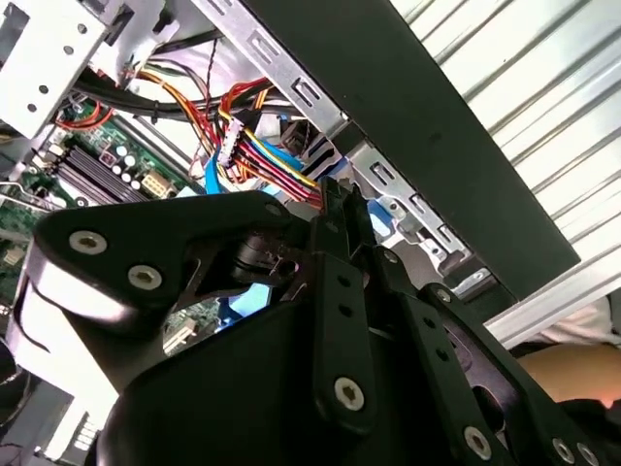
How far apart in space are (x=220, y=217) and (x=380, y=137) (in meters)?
0.083

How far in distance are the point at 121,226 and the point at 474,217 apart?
0.486 ft

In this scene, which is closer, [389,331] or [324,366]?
[324,366]

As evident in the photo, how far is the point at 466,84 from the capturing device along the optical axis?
0.313 m

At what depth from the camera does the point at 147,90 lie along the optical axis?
30.0 centimetres

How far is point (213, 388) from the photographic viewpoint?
0.062 meters

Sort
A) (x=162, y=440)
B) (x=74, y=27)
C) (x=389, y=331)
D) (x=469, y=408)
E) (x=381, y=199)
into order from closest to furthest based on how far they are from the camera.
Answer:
1. (x=162, y=440)
2. (x=469, y=408)
3. (x=389, y=331)
4. (x=74, y=27)
5. (x=381, y=199)

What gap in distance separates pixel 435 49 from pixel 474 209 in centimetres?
18.6

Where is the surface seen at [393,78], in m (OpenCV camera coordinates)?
(0.031, -0.057, 0.142)

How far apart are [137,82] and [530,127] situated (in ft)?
1.084

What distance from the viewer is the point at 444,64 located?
30.5 centimetres

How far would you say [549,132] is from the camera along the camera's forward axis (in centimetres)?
33.4

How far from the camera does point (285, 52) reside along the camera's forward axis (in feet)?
0.460

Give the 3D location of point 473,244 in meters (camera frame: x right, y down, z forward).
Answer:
(0.078, 0.006, 0.181)

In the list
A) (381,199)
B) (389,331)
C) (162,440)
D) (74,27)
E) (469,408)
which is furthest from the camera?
(381,199)

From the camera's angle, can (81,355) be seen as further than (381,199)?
No

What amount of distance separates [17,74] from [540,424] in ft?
0.669

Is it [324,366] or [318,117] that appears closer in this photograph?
[324,366]

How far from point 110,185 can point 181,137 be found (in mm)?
74

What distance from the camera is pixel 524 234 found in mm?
178

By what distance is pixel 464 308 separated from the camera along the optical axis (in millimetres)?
118

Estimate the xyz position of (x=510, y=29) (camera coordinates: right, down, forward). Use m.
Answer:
(0.154, -0.154, 0.291)

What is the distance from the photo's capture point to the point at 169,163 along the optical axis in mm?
326
